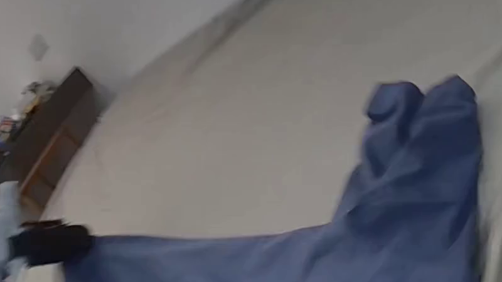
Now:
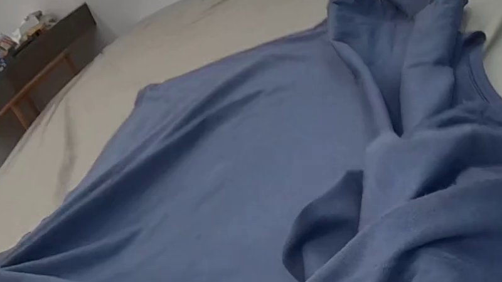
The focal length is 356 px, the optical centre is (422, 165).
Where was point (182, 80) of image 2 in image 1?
[128, 241]
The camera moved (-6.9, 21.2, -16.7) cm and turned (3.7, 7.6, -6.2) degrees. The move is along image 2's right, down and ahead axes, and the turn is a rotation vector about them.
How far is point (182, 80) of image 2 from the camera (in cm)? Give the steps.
Match in image 1: (128, 241)
Lens distortion: too large to triangulate
Estimated depth ≈ 46.8 cm
